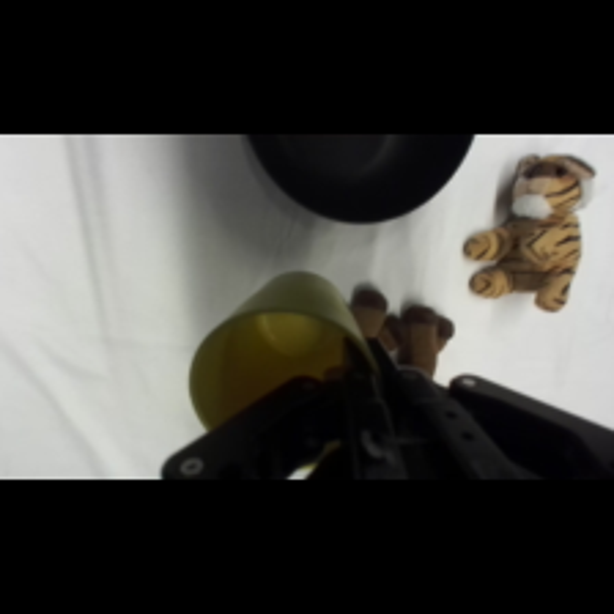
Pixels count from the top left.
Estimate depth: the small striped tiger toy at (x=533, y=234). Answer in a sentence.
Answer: The z-distance from the camera to the small striped tiger toy at (x=533, y=234) is 282 mm.
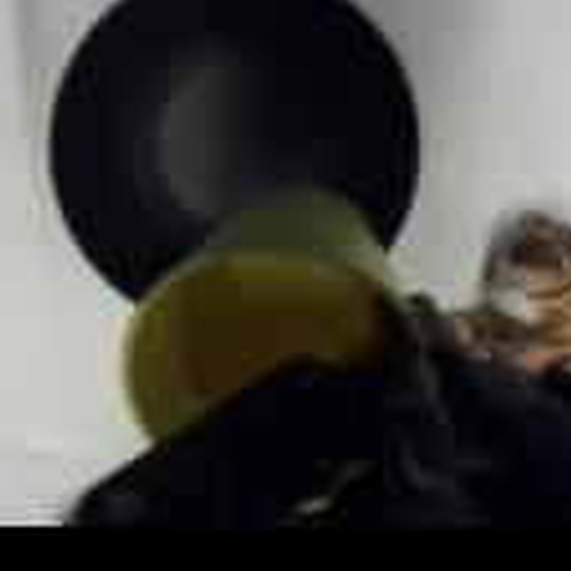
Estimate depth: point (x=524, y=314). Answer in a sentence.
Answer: The z-distance from the camera to point (x=524, y=314) is 307 mm.
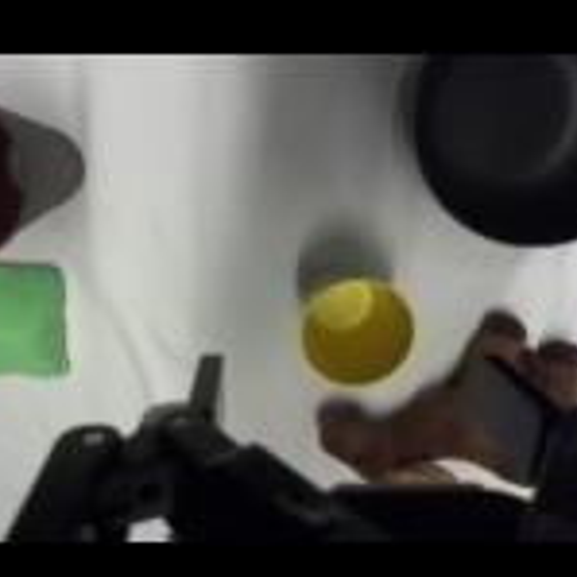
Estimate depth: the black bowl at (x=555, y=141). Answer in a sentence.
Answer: The z-distance from the camera to the black bowl at (x=555, y=141) is 364 mm.
